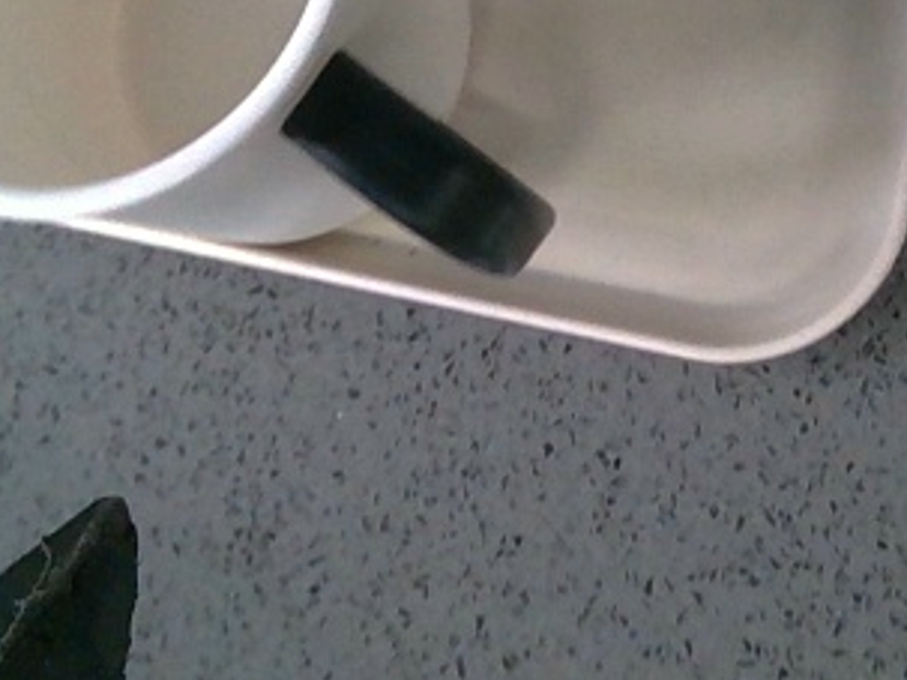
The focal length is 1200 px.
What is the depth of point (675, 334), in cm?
23.4
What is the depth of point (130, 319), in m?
0.265
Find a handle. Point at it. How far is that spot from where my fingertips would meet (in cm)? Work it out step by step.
Where the fingertips would meet: at (627, 540), depth ≈ 10.0 cm
Handle: at (396, 154), depth ≈ 17.9 cm
Forward = object depth − fingertip depth = 17.9 − 10.0 = 7.9 cm
Right of the fingertips ≈ -2.8 cm
Down from the fingertips ≈ -4.0 cm
Straight-line distance = √(forward² + right² + down²) = √(7.9² + (-2.8)² + (-4.0)²) = 9.3 cm
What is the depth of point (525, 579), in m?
0.243
